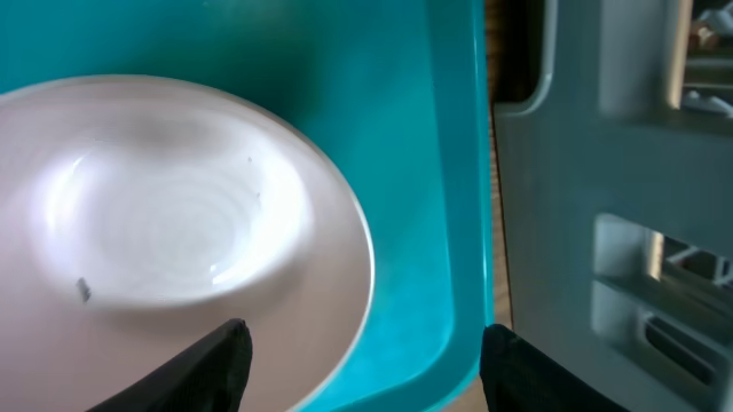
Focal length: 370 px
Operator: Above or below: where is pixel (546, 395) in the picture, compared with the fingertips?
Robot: below
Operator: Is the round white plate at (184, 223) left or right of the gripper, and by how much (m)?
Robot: left 0.069 m
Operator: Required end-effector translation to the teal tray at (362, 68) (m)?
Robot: left 0.001 m, then up 0.058 m, then forward 0.079 m
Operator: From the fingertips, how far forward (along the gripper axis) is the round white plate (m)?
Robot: 0.053 m
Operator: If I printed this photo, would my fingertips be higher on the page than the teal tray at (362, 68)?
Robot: no
